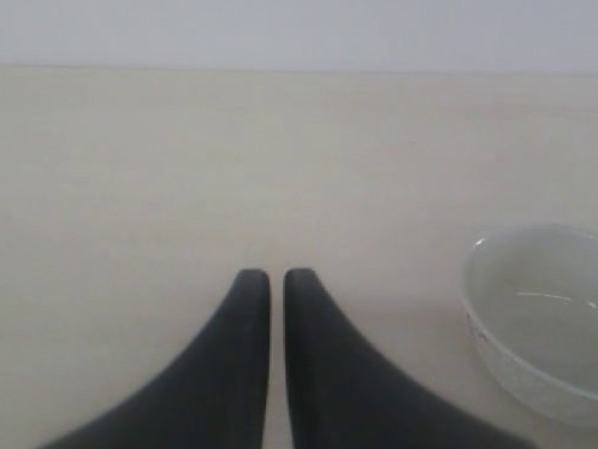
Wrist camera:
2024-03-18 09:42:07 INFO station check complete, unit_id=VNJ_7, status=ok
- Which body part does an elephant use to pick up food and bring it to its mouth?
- An elephant uses its trunk to pick up food and bring it to its mouth.
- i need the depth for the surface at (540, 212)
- 46 centimetres
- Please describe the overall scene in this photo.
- The photo looks across a plain, pale surface with a lighter strip along the top. Two dark gripper fingers reach in from the bottom edge. A pale, rounded container is partly cut off at the right edge.
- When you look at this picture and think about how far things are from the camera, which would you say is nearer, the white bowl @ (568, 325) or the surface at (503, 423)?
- the surface at (503, 423)
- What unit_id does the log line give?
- VNJ_7
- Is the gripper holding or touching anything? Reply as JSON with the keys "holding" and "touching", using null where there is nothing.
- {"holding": null, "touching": null}
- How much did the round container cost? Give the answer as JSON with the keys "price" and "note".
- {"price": null, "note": "The price can't be told from the photo."}
